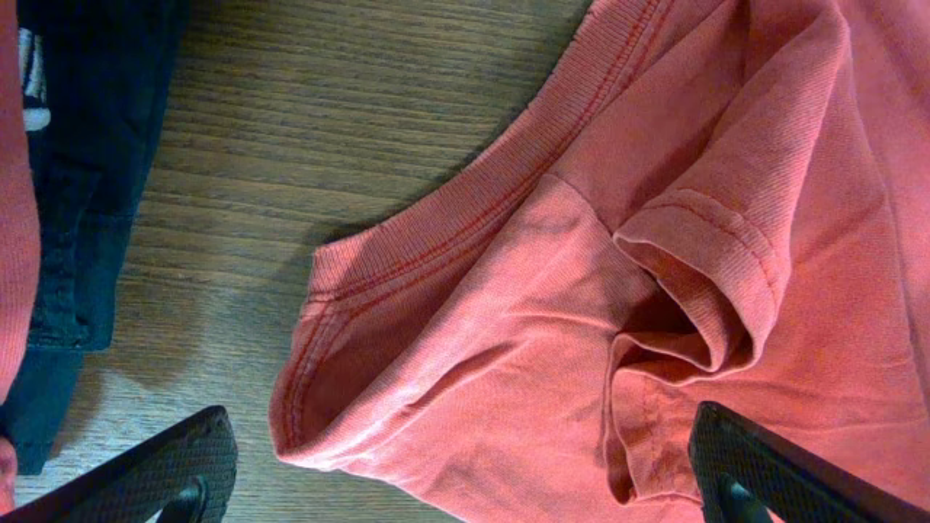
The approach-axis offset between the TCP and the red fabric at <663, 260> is 0.051 m.
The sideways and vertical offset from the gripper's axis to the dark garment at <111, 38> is 0.083 m to the left and 0.071 m up.
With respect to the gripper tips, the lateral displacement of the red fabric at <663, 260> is 0.057 m to the right.
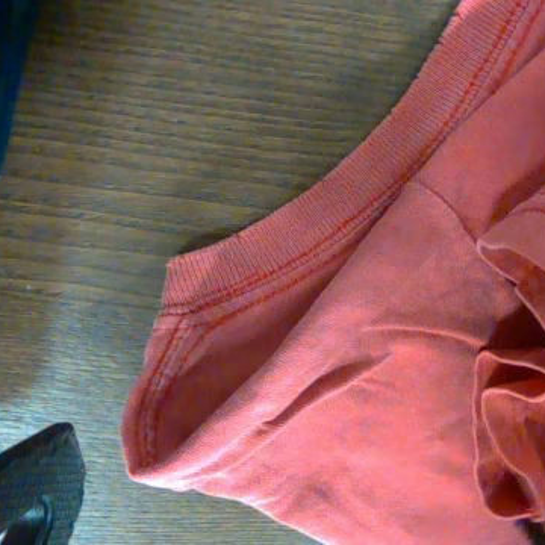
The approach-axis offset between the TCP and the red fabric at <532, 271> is 0.049 m.
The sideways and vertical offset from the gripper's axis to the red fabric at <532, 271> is 0.057 m to the right and 0.014 m up.
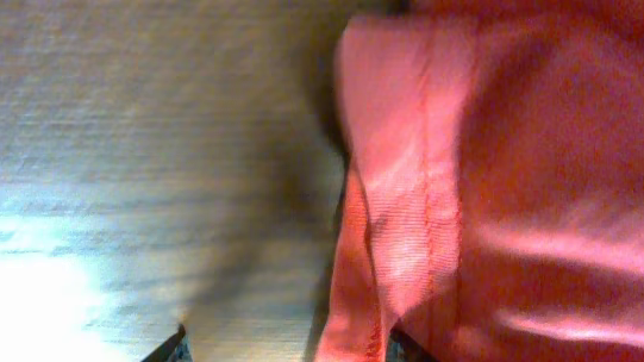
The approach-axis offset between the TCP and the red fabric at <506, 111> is 0.006 m.
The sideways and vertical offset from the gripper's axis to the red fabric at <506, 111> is 0.043 m to the right and 0.057 m up.
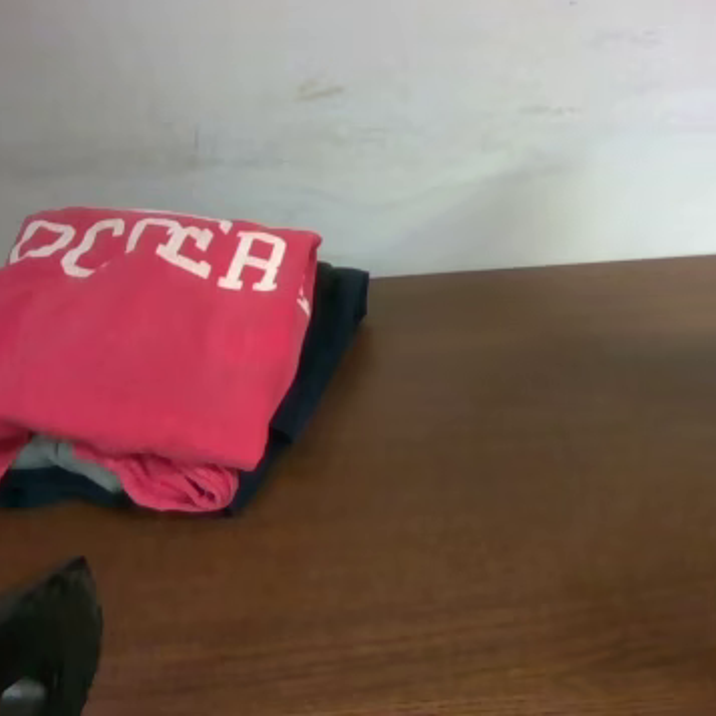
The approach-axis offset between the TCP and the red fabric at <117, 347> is 0.239 m.
